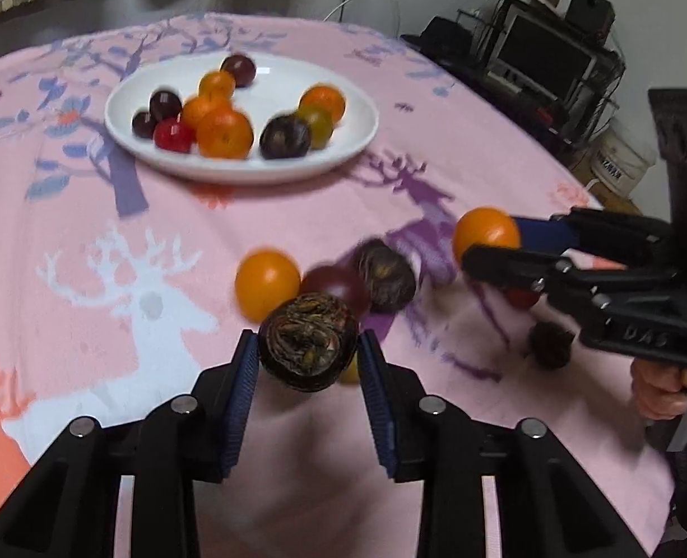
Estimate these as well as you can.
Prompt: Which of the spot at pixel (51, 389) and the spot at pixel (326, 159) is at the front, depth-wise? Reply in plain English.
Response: Pretty sure it's the spot at pixel (51, 389).

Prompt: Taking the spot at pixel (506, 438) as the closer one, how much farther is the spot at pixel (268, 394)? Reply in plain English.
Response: The spot at pixel (268, 394) is farther by 8.5 cm.

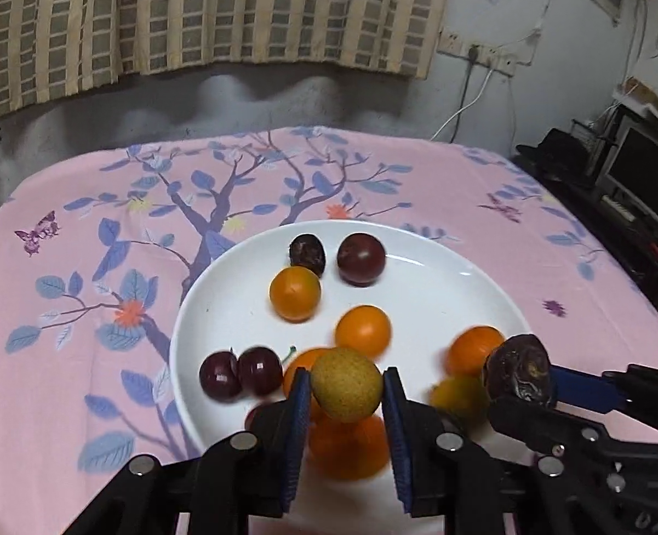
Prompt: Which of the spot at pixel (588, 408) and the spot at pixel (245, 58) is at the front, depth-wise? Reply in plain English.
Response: Pretty sure it's the spot at pixel (588, 408).

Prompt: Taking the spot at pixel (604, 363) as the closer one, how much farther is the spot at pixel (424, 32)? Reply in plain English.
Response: The spot at pixel (424, 32) is farther by 44.3 cm.

